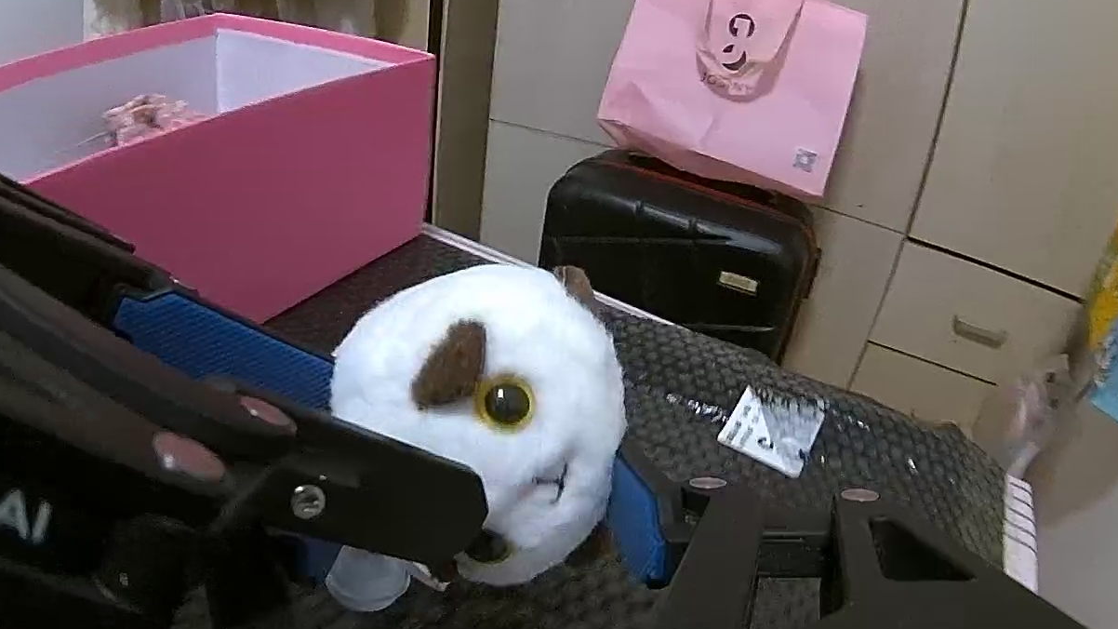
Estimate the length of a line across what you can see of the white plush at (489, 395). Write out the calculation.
Actual size ≈ 5.9 cm
Edges: (406, 290), (593, 527)
Apparent size = √((593 − 406)² + (527 − 290)²) = 302 px
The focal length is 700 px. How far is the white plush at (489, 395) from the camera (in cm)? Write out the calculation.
Depth = focal length × actual size / apparent size = 700 × 5.9 / 302 = 13.7 cm
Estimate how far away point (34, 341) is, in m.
0.063
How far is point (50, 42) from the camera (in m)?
1.290
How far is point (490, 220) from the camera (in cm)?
121.9
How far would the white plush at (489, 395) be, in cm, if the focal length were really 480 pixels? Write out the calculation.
Depth = focal length × actual size / apparent size = 480 × 5.9 / 302 = 9.4 cm
